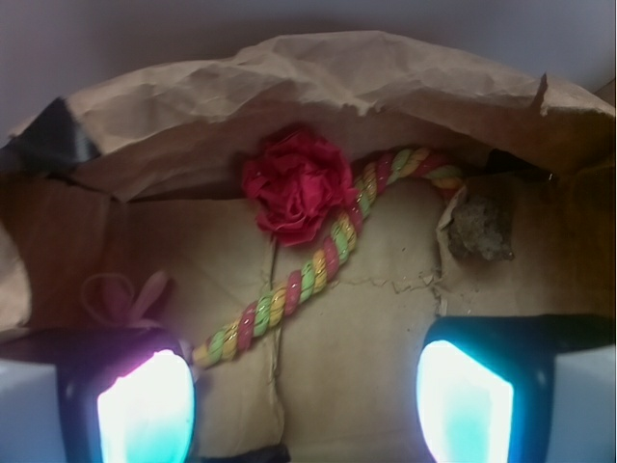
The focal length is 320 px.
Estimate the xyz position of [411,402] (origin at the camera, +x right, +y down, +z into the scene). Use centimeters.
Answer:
(7.5, 10.8, 19.8)

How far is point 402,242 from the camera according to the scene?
0.220 meters

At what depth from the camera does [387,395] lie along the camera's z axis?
7.83 inches

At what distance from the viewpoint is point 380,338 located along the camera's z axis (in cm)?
20.8

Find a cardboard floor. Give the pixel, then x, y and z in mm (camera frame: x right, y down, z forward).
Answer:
[365, 328], at (48, 62, 209)

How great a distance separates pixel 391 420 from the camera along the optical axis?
195mm

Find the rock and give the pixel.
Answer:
(478, 228)

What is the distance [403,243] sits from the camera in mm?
219

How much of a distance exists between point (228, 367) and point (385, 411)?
4.05 inches

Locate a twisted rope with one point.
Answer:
[308,275]

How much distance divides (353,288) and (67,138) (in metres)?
0.177

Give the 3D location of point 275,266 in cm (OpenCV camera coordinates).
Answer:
(-1.2, 2.2, 21.6)

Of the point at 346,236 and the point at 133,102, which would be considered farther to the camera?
the point at 346,236

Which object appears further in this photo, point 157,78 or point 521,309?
point 521,309

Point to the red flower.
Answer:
(298, 183)

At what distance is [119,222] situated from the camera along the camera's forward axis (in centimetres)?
21.1

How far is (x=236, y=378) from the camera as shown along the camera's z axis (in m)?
0.200

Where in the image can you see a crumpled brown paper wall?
[318, 76]

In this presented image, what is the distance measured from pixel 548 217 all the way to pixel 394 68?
6.30 inches

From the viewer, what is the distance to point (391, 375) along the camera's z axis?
202 millimetres

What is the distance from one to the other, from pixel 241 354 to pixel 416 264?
5.17 inches
